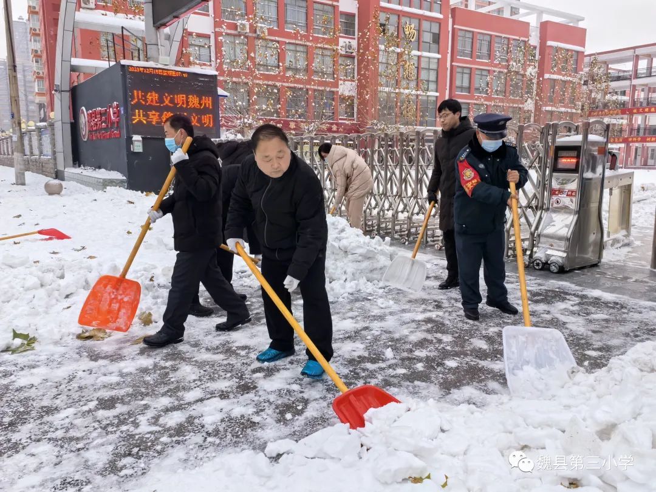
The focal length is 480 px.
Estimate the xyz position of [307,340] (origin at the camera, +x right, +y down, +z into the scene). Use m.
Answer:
(-0.12, 0.56, 2.82)

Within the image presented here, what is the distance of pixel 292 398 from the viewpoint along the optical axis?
2.95 metres

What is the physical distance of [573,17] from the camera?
149 feet

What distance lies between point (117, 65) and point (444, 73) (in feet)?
104

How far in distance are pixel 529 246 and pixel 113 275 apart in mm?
5071

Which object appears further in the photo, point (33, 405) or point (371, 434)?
point (33, 405)

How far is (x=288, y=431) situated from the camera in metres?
2.58

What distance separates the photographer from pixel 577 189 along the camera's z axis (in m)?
5.91

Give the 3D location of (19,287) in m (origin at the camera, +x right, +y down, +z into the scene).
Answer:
(-2.87, 0.38, 4.45)

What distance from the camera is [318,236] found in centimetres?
301

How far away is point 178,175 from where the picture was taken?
3.53 m

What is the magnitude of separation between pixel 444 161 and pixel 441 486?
3893mm

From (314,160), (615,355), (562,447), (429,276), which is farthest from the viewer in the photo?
(314,160)

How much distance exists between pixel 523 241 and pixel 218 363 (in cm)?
487

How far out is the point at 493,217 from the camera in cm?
425

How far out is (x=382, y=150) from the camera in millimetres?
8539

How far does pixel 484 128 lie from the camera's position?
4.03 metres

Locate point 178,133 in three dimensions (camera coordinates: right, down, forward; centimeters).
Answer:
(-117, -88, 375)

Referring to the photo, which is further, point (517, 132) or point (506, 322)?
point (517, 132)

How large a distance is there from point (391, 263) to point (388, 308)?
2.22 feet

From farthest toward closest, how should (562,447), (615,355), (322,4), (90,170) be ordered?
1. (322,4)
2. (90,170)
3. (615,355)
4. (562,447)

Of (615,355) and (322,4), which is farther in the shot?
(322,4)

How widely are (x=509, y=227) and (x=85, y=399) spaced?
5.51m
